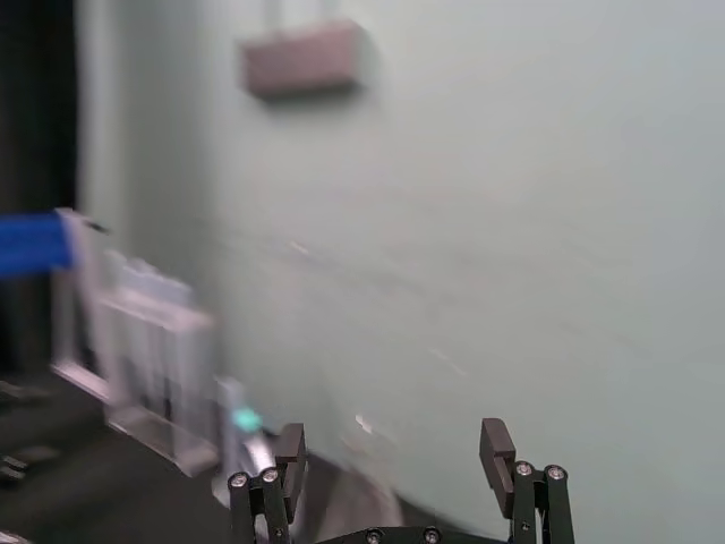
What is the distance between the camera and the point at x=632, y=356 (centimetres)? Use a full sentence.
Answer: The point at x=632, y=356 is at a depth of 40.2 cm.
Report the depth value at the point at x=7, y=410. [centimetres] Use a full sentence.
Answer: The distance between the camera and the point at x=7, y=410 comes out to 69.9 cm.
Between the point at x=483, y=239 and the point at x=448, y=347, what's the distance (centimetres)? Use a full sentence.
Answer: A straight line from the point at x=483, y=239 to the point at x=448, y=347 would be 13.2 cm long.
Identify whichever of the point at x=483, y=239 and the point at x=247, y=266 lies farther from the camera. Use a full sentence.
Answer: Out of the point at x=483, y=239 and the point at x=247, y=266, the one further from the camera is the point at x=247, y=266.
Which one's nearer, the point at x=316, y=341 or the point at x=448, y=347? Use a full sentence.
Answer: Weighing the point at x=316, y=341 against the point at x=448, y=347 for camera distance, the nearer is the point at x=448, y=347.
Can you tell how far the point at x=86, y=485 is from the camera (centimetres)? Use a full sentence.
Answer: In camera coordinates, the point at x=86, y=485 has a depth of 53.7 cm.
